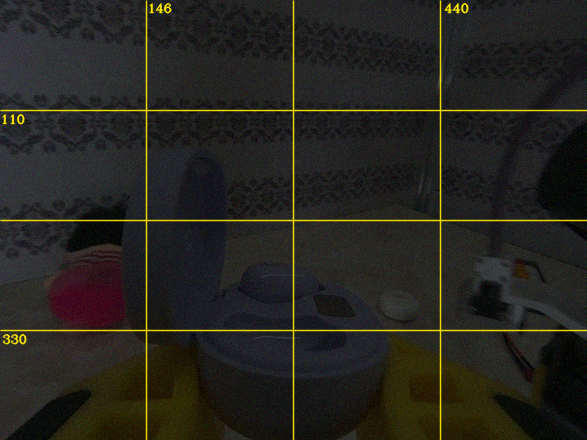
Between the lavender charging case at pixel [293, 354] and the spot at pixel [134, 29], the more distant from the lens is the spot at pixel [134, 29].
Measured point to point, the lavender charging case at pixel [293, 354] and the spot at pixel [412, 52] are 85.1cm apart.
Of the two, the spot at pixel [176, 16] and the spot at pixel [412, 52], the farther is the spot at pixel [412, 52].
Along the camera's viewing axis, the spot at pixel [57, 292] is 36.9cm out.
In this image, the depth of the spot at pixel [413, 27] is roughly 74.8cm.
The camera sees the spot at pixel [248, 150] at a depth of 61.7cm.
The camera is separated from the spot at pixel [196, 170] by 8.3cm.
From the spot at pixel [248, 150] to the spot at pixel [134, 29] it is 23.9cm.
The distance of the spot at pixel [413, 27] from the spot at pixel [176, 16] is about 50.4cm.
